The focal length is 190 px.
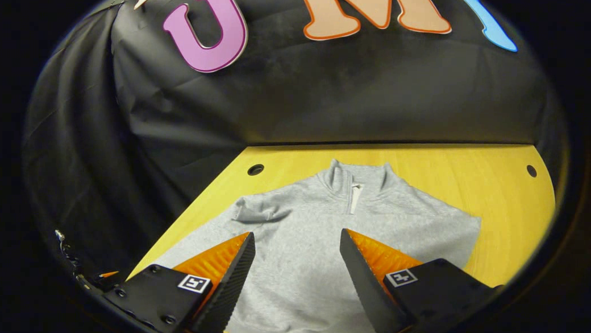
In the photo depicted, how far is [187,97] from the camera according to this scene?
481 millimetres

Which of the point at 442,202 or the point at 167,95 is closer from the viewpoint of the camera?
the point at 442,202

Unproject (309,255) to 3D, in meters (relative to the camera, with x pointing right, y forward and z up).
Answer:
(0.024, 0.275, -0.170)

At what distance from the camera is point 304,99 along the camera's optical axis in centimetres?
44.3

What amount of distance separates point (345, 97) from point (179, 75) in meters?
0.51

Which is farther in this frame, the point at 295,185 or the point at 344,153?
the point at 344,153

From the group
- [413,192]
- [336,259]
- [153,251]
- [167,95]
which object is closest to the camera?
[336,259]

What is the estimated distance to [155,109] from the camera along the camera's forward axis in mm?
485

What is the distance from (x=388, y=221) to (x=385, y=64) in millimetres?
371

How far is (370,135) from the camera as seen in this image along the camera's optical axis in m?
0.47

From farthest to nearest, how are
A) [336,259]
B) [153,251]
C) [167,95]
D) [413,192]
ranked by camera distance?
[167,95] > [153,251] > [413,192] > [336,259]

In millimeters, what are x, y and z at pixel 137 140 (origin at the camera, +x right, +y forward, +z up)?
(-642, 527, 111)

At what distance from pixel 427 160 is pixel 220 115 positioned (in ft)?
2.09

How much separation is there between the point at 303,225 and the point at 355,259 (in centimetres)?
24.2

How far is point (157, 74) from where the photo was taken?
40.1 cm

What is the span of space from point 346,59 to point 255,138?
0.40 m

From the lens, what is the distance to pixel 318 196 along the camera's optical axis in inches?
15.34

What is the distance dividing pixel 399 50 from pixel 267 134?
470 mm

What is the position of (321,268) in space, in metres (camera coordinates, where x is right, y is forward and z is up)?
(0.041, 0.245, -0.184)

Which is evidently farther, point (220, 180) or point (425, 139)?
point (220, 180)

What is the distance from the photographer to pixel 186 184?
27.59 inches

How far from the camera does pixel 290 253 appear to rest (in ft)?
0.95

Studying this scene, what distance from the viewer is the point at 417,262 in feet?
0.26
